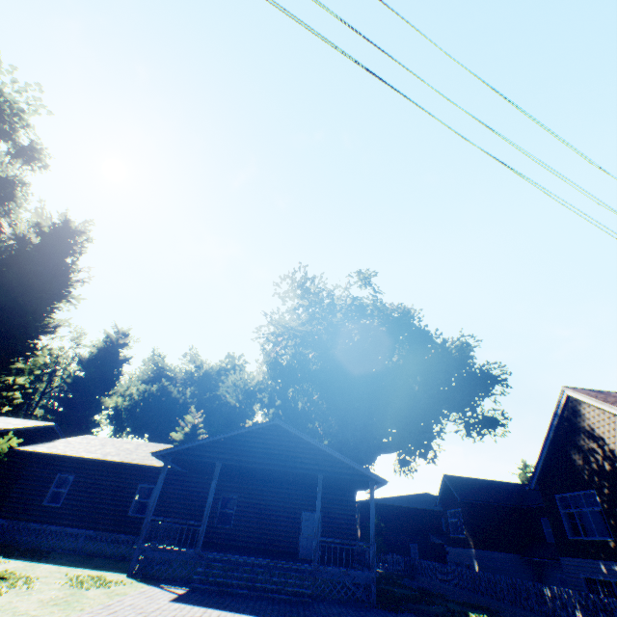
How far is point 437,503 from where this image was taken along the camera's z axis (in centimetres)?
3122

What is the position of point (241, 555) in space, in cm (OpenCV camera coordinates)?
(-312, 1151, 1436)

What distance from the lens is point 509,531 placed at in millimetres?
25906

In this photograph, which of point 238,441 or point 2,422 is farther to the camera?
point 2,422

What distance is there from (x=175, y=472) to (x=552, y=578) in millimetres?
28758

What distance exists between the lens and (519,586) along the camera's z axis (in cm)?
1661

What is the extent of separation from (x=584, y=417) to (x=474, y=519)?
15.5 metres

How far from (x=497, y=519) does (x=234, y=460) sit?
2512cm

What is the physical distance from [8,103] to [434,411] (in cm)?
6101

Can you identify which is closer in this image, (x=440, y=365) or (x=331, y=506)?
(x=331, y=506)

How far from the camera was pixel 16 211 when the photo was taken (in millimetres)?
35219

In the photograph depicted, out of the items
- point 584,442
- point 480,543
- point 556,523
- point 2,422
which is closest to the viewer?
point 584,442

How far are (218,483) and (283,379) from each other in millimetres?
15853

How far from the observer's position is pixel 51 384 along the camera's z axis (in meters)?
42.8

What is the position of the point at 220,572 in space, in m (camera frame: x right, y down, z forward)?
(-3.42, 10.24, 11.98)

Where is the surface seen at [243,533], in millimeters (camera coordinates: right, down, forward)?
(-3691, 12770, 17500)

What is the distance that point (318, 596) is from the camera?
13.3 meters

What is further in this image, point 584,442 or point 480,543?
point 480,543

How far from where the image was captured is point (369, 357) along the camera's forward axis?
3350 centimetres

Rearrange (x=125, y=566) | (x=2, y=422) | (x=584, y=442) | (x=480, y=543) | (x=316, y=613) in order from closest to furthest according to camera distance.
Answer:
1. (x=316, y=613)
2. (x=125, y=566)
3. (x=584, y=442)
4. (x=2, y=422)
5. (x=480, y=543)

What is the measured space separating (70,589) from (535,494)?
109 ft

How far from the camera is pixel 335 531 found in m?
17.8

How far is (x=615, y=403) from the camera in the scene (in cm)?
1514
